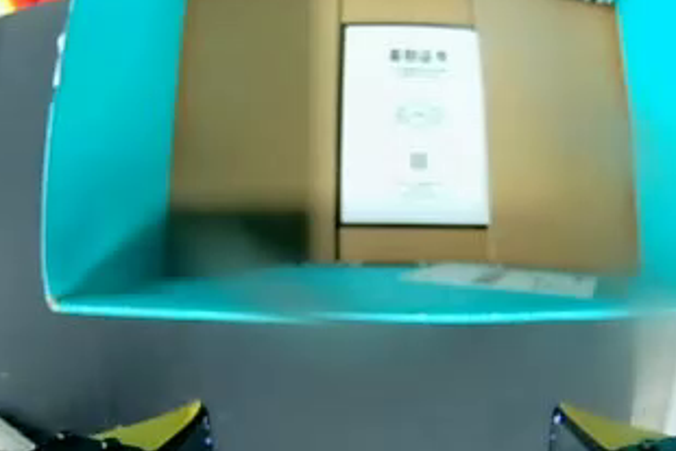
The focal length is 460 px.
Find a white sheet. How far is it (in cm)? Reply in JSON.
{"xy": [415, 127], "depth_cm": 34.7}
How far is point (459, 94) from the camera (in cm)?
34.6
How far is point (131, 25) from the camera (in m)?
0.254
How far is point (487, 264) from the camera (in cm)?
34.4
